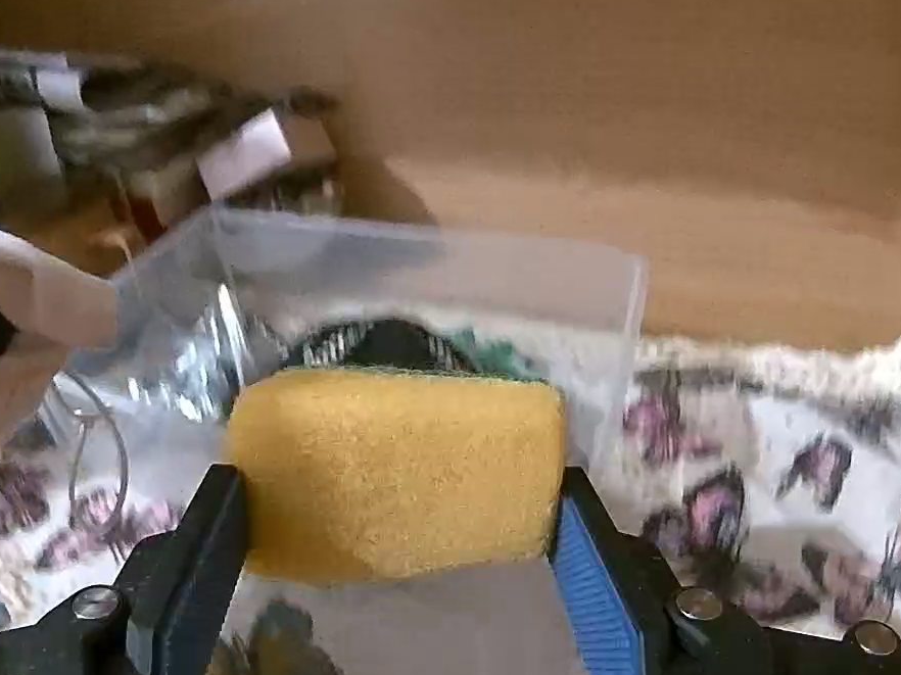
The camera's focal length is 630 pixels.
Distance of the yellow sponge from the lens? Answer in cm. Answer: 11.0
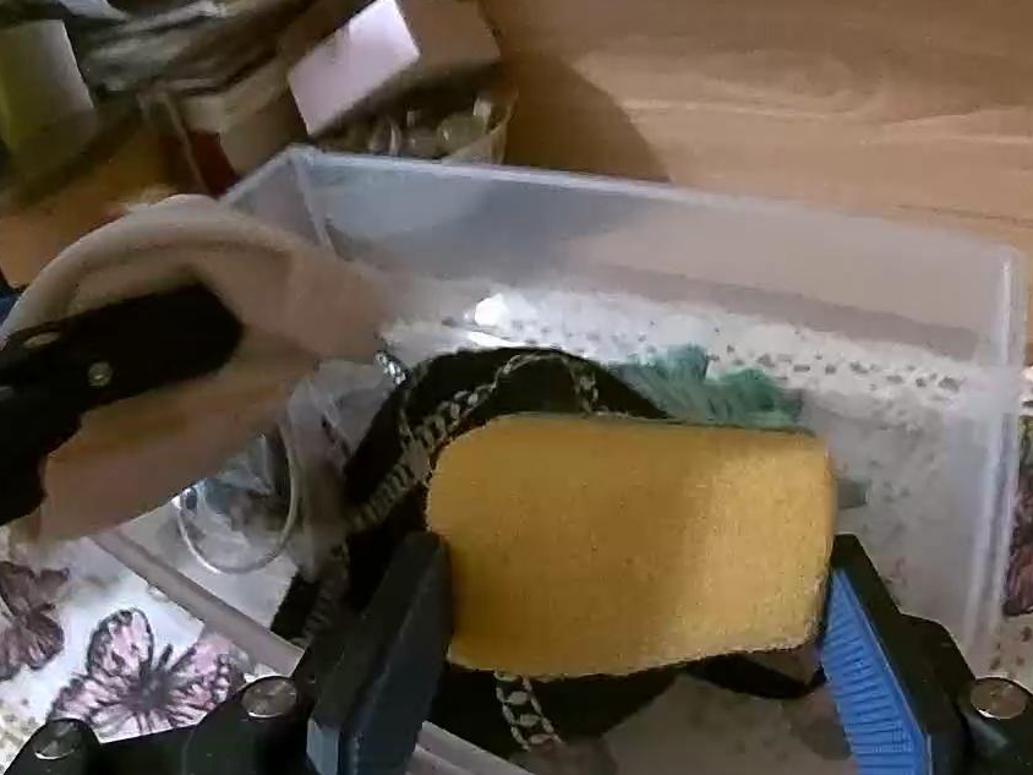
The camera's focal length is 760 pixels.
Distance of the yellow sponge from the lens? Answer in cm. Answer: 10.8
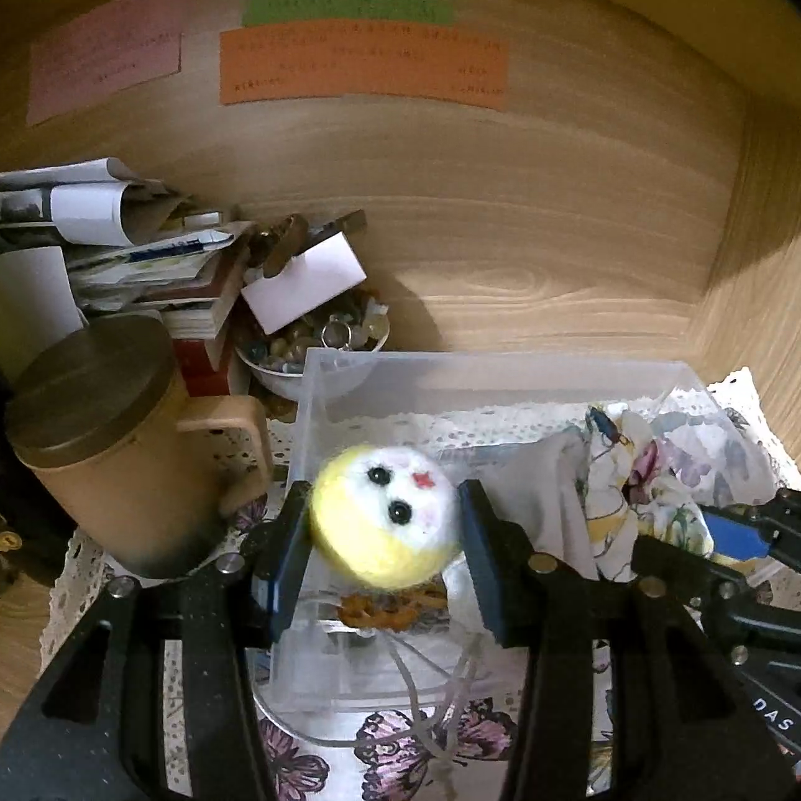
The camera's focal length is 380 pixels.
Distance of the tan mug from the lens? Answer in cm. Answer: 10.5
